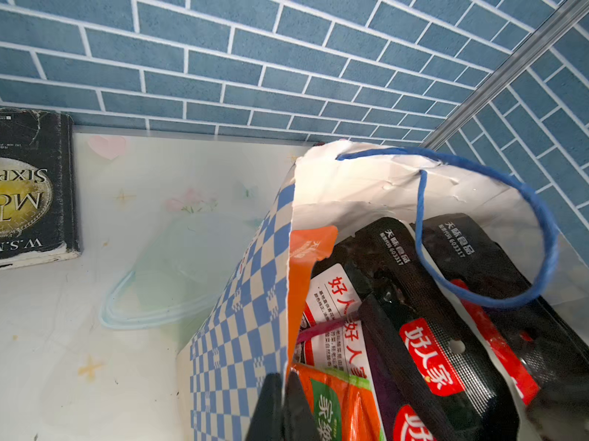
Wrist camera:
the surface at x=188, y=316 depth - 31 centimeters.
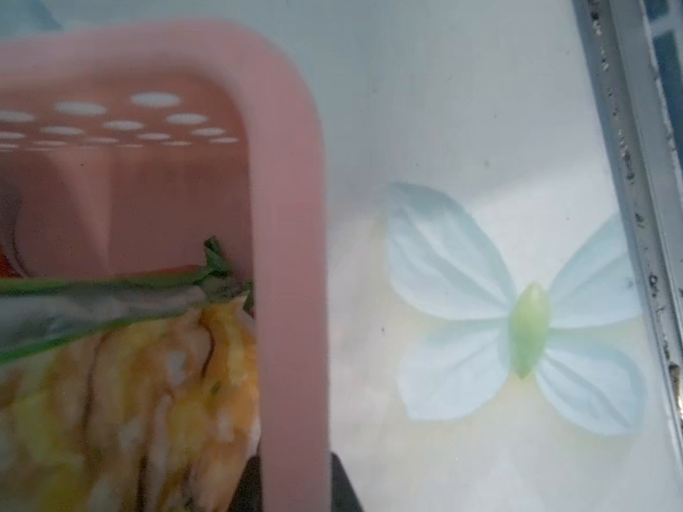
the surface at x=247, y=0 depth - 13 centimeters.
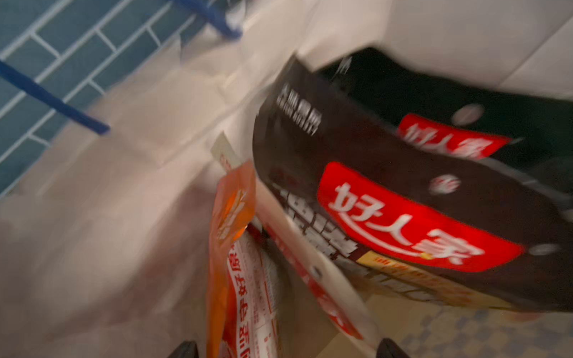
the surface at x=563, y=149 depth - 9 centimeters.
